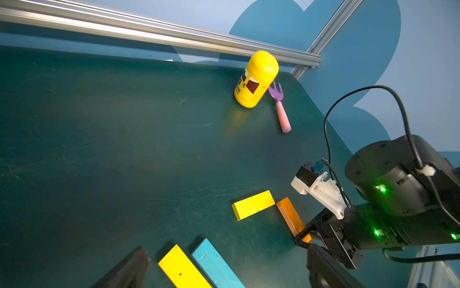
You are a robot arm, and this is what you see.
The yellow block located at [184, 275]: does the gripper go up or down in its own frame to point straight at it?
down
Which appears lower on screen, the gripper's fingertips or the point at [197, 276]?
the point at [197, 276]
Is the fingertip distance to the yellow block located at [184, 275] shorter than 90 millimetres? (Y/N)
N
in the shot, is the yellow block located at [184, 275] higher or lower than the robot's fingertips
lower
